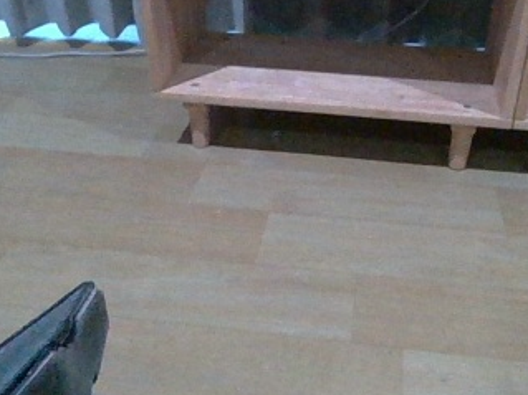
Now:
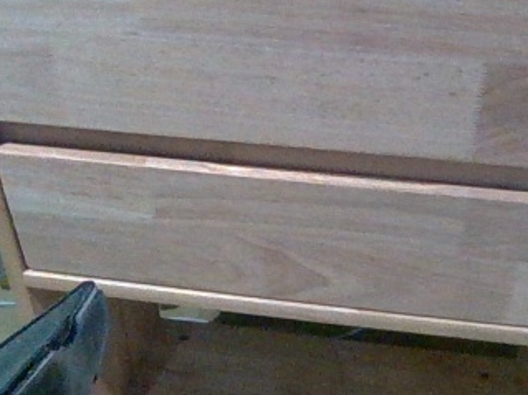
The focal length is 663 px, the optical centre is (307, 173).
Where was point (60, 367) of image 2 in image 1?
on the gripper
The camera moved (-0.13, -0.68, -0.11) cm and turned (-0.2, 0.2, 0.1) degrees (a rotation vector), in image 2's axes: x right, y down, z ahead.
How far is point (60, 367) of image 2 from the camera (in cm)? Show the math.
Same point in image 1: it moves with the camera, so can't triangulate
Depth ≈ 8.5 cm
